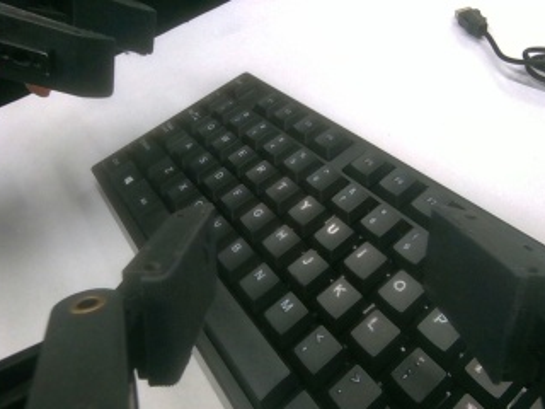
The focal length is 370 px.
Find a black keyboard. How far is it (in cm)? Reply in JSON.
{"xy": [329, 336], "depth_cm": 13.5}
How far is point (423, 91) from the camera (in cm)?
25.0
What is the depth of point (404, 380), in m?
0.120
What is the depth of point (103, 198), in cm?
23.8
